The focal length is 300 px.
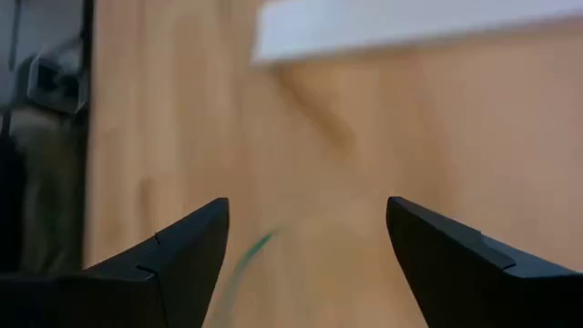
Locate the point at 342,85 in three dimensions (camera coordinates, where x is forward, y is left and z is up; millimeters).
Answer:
(189, -34, 51)

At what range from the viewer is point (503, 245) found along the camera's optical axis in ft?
0.229

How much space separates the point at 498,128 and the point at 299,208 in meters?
0.114

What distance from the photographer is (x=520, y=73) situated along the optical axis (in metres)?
0.147

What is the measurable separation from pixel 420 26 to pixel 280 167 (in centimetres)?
12.0

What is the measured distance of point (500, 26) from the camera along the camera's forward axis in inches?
6.11

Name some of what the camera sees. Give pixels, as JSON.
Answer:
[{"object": "green wire", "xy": [250, 251]}]

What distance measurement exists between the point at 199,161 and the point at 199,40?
10.9 cm

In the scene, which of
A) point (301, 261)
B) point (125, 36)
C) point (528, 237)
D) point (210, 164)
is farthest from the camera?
point (125, 36)

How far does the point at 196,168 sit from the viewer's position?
229mm

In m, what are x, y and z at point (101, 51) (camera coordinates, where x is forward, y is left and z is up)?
(0.302, 0.195, 0.116)

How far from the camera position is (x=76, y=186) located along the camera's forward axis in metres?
0.279

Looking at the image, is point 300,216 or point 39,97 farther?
point 39,97

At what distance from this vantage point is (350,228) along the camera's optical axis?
16.5 cm

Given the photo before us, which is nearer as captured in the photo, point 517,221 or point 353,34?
point 517,221

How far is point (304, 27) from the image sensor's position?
0.695 feet

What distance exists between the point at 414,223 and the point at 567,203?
0.317 feet

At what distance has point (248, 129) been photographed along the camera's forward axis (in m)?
0.216
